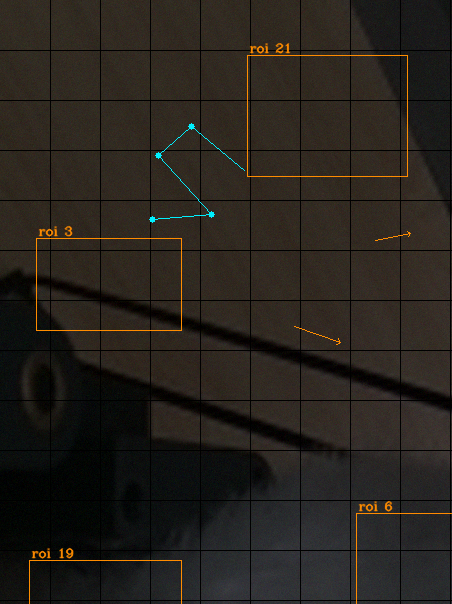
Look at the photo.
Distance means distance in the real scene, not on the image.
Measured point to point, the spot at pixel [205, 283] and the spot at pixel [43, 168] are 69mm apart.
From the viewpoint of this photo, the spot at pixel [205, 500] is 89mm away.
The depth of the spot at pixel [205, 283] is 361mm.
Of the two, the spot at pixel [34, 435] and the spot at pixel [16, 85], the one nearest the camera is the spot at pixel [34, 435].
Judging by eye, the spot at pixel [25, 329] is 70mm from the camera.
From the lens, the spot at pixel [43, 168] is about 327mm away.
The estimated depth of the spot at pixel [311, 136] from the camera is 415mm.
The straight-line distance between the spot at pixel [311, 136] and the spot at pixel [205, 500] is 338mm.
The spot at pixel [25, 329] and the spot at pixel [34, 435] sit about 7mm from each other.
